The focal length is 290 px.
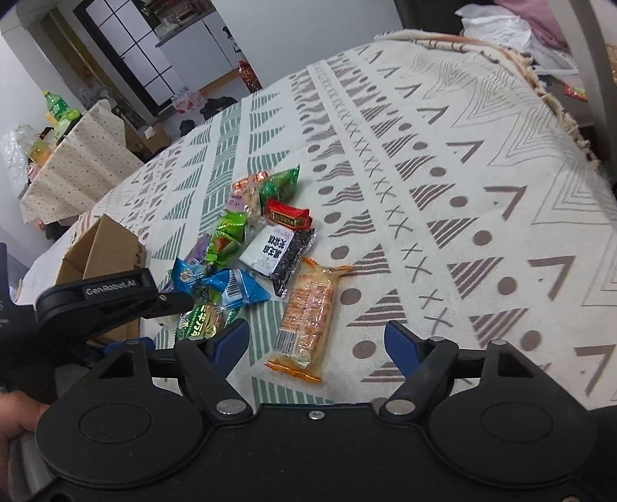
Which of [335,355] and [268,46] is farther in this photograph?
[268,46]

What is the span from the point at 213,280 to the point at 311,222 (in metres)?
0.109

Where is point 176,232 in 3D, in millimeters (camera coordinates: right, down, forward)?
(-211, -33, 394)

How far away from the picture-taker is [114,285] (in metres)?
0.135

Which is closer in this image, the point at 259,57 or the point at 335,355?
the point at 335,355

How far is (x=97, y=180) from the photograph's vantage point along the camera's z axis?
79.3 cm

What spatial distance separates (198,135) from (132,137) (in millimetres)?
1860

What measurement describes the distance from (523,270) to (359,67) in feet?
1.496

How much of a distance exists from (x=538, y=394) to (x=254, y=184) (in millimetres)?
319

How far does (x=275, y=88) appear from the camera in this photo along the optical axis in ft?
1.806

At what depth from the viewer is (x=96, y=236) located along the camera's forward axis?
0.298 m

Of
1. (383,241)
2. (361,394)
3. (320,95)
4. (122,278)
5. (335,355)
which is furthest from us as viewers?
(320,95)

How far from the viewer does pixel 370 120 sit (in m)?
0.352

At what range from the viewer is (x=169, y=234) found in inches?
15.74

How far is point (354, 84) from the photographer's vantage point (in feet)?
1.384

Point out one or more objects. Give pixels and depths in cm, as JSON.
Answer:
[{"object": "black-and-white packet", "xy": [278, 251], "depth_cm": 25.4}, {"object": "orange pack", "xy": [309, 317], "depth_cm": 21.3}]

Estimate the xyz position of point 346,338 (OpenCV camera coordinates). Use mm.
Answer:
(22, 65, 213)

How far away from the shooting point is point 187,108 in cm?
212.1
